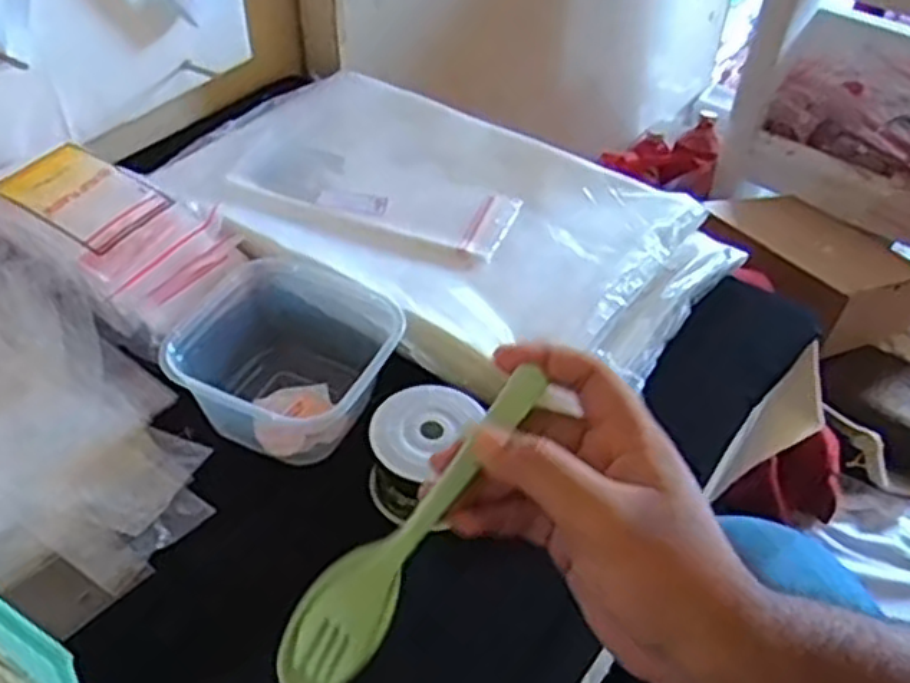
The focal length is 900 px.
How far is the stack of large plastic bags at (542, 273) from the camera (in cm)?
67.0
